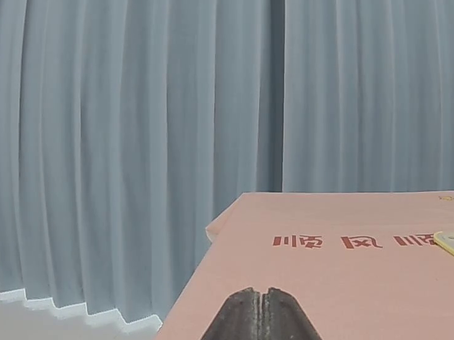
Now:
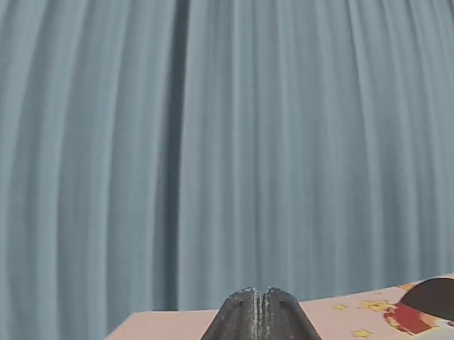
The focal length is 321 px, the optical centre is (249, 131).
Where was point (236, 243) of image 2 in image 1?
[340, 142]
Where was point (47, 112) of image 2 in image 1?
[151, 23]
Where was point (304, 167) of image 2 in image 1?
[409, 68]
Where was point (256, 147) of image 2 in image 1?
[360, 47]
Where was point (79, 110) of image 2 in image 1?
[182, 17]
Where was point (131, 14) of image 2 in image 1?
out of view
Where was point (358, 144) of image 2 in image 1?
out of view
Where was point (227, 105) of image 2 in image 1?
[329, 4]
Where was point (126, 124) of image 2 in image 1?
[228, 27]
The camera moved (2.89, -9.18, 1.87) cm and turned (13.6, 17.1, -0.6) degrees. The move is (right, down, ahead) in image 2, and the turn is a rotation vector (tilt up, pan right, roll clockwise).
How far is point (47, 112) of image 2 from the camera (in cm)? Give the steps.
In image 1: (151, 23)
Lens distortion: too large to triangulate
Depth ≈ 114.5 cm
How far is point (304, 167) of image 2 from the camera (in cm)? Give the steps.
In image 1: (409, 68)
Lens distortion: too large to triangulate
Depth ≈ 131.7 cm
